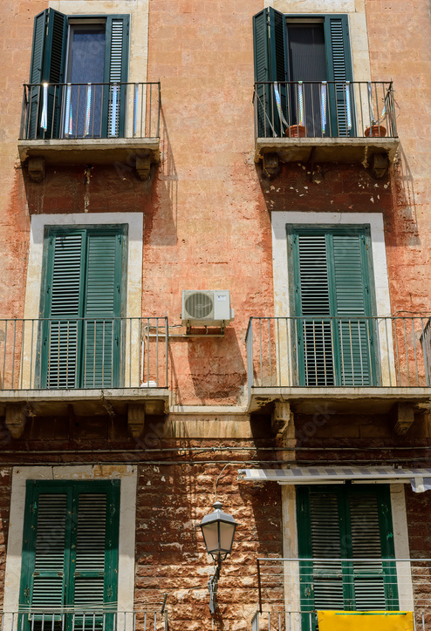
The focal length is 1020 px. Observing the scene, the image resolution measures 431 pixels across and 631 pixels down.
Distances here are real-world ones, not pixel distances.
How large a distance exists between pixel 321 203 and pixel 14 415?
528 cm

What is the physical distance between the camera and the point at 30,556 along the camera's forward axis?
1268 cm

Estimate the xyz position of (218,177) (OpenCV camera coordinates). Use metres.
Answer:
(0.04, -2.02, 14.90)

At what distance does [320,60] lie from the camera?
51.7ft

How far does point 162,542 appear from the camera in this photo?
503 inches

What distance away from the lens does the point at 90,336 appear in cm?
1386

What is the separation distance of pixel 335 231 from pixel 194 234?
1998 mm

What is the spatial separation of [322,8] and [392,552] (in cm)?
842

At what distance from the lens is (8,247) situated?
14.5 meters

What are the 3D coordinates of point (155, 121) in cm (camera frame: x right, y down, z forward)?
(-89, -289, 1518)

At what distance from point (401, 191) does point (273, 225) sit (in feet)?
6.54

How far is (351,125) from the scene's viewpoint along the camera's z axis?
1516cm

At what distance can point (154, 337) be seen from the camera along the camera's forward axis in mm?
13910

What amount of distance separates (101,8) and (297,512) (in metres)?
8.38

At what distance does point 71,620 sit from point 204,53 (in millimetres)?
8543

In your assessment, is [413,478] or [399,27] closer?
[413,478]

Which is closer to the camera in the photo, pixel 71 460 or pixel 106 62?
pixel 71 460

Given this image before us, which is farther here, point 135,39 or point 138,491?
point 135,39

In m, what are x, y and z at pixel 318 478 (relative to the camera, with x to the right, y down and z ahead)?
(1.28, 2.03, 12.74)

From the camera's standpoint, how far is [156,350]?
543 inches

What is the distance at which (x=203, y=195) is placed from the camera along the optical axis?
14.8 meters
